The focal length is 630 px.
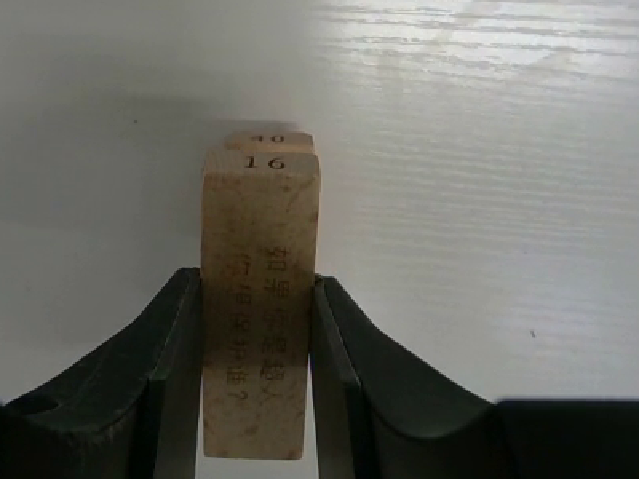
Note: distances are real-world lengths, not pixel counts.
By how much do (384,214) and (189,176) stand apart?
2.53 inches

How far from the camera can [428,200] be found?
20.7 cm

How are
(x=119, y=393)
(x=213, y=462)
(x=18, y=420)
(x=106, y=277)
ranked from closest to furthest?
(x=18, y=420)
(x=119, y=393)
(x=106, y=277)
(x=213, y=462)

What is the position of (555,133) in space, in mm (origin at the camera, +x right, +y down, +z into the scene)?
(74, -34, 202)

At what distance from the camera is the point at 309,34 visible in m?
0.18

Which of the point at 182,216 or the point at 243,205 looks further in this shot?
the point at 182,216

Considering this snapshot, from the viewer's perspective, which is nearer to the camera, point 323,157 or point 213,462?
point 323,157

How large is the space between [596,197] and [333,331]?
139 millimetres

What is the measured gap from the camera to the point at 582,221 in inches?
8.38

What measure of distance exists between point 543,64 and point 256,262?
117 mm

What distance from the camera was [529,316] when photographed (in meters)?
0.22

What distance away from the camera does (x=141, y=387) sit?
3.13 inches

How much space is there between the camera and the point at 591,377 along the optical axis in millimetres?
235

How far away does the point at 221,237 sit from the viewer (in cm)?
13.0

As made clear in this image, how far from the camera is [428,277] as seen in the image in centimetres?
21.6

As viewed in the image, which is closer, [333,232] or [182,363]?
[182,363]

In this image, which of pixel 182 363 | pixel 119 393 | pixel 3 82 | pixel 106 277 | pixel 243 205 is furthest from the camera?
pixel 106 277

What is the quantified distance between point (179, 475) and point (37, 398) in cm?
3.1

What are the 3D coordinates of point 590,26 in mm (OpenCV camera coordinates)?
(81, -64, 190)

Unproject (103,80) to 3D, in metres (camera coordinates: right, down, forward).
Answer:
(-0.067, -0.049, 0.185)

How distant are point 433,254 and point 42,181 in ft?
0.43

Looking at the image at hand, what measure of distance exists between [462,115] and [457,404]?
13.8 cm

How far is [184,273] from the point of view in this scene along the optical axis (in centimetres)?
13.7
